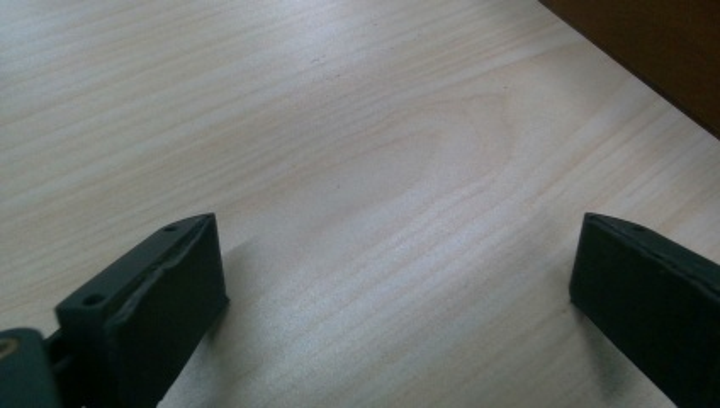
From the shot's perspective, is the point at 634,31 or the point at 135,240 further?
the point at 634,31

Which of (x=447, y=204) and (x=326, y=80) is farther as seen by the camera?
(x=326, y=80)

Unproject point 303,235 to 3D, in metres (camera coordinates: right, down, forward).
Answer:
(-0.016, 0.009, 0.106)

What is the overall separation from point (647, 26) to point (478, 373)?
12.5 centimetres

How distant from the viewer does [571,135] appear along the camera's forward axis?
121 mm

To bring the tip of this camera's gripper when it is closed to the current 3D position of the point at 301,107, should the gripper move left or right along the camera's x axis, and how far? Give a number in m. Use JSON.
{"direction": "left", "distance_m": 0.030}

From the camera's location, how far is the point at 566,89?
130mm

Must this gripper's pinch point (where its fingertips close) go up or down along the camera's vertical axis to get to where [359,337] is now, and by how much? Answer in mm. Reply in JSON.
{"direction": "down", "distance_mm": 26}

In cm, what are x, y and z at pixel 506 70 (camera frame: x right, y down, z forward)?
(5.3, -4.9, 13.4)

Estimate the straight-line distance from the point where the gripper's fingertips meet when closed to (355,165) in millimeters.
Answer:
23

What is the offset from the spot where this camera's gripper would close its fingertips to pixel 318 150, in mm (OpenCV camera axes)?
(-23, -25, 5)

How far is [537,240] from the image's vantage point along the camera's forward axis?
4.13 inches

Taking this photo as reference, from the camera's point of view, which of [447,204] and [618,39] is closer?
[447,204]

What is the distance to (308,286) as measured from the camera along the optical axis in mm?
100

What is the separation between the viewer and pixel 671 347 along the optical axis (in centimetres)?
6.3

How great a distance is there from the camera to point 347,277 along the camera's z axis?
0.330 ft

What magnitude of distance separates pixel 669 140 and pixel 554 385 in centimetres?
9.1

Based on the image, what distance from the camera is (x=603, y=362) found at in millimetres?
86

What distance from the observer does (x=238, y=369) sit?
0.09 metres

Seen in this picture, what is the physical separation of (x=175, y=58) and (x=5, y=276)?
0.09 meters

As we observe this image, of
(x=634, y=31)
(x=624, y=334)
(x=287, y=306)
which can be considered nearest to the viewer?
(x=624, y=334)

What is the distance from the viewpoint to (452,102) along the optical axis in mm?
127

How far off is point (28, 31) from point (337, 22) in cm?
12.0

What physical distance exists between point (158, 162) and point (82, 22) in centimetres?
8.0

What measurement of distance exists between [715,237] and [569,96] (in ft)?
0.20

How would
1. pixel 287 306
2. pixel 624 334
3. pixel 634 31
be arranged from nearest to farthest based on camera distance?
pixel 624 334, pixel 287 306, pixel 634 31

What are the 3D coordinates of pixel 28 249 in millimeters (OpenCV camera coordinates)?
(-94, 13, 104)
